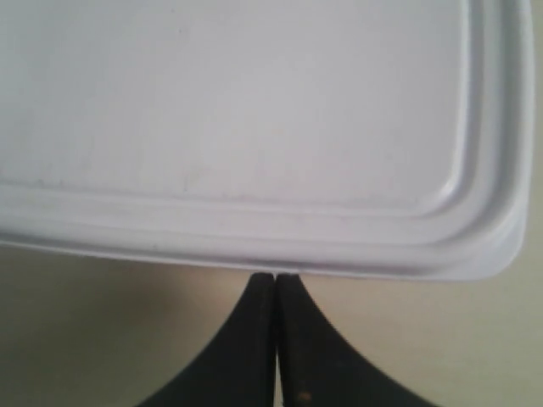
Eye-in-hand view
Measured from the fingertips, the white container located at x=338, y=137 is 2.7 inches away.
